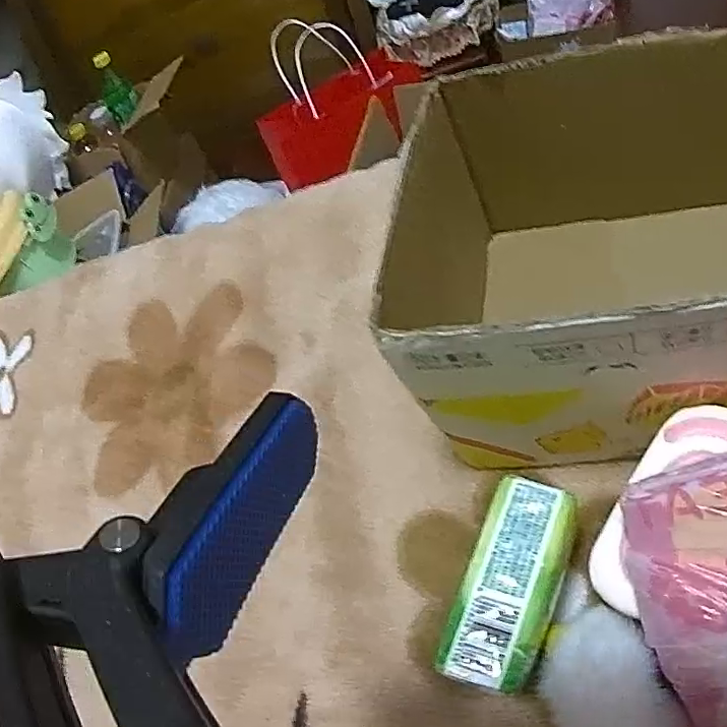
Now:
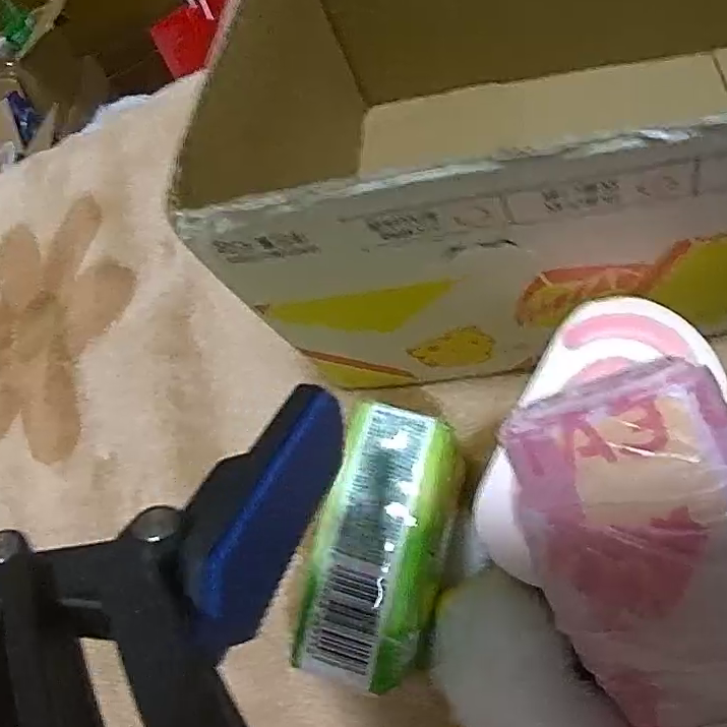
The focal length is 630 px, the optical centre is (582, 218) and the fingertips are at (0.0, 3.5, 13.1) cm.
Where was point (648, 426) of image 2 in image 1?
out of view
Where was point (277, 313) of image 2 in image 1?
[440, 406]
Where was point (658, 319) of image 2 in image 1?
out of view
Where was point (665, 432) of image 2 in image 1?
out of view
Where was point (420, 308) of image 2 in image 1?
[553, 408]
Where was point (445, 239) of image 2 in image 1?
[587, 362]
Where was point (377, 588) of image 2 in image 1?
[512, 613]
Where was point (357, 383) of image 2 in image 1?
[486, 464]
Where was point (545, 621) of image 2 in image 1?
[638, 642]
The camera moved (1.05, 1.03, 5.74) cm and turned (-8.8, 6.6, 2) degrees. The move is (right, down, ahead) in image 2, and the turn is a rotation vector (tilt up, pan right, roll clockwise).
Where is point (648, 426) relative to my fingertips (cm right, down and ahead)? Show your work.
Match in image 1: out of view, so can't triangulate
Depth ≈ 11.4 cm
Right of the camera ≈ 1.3 cm
Down from the camera ≈ 3.9 cm
From the fingertips = (right, down, depth) - fingertips = (1.3, 3.9, 11.4) - (0.0, 3.5, 13.1) = (1.3, 0.4, -1.7) cm
Would the fingertips close on that exact spot? yes
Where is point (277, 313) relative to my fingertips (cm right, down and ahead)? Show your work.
Match in image 1: (440, 406)
Lens distortion: too large to triangulate
Depth ≈ 15.8 cm
Right of the camera ≈ -8.4 cm
Down from the camera ≈ 2.6 cm
From the fingertips = (right, down, depth) - fingertips = (-8.4, 2.6, 15.8) - (0.0, 3.5, 13.1) = (-8.4, -0.9, 2.7) cm
Would the fingertips close on that exact spot? no
